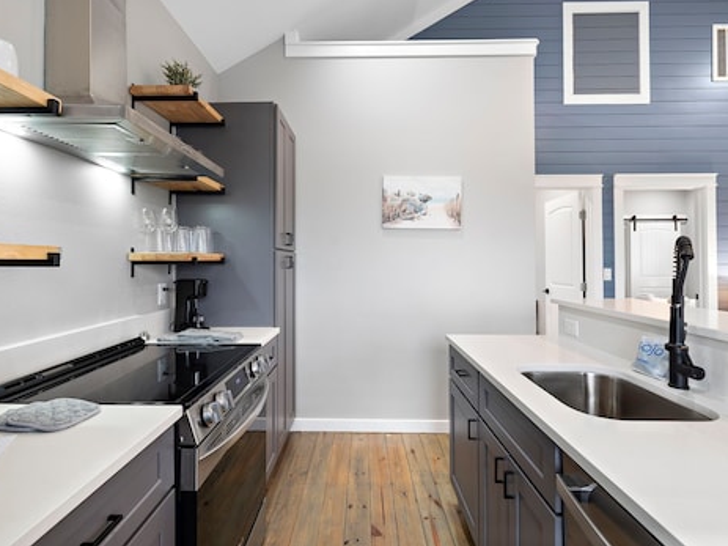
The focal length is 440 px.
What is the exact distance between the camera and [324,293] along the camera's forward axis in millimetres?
3570

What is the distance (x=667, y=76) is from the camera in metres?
4.45

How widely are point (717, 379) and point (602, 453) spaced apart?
0.75m

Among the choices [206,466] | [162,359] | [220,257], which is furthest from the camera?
[220,257]

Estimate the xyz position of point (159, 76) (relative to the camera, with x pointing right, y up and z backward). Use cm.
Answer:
(-119, 115, -251)

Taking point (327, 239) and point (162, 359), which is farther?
point (327, 239)

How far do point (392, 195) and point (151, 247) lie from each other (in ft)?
6.20

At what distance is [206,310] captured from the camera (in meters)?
2.78

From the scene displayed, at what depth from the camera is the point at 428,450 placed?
3.24 meters

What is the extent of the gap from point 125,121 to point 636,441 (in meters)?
1.70

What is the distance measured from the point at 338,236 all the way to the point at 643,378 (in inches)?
93.5

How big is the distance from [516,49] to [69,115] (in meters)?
3.32

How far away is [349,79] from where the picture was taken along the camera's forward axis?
355 cm

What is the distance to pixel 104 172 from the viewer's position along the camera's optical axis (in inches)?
78.9

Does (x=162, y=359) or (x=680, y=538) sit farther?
(x=162, y=359)

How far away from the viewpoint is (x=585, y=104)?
4.42 meters

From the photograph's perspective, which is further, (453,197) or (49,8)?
(453,197)

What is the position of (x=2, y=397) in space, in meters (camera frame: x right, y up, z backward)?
(-1.09, -0.37, -1.33)

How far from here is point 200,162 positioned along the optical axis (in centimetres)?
205

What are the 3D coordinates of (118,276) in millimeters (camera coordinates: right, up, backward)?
(-1187, -11, -2119)

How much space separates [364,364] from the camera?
3589 millimetres

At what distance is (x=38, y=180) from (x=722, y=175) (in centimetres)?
570

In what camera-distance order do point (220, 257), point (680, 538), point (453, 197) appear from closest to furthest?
point (680, 538)
point (220, 257)
point (453, 197)
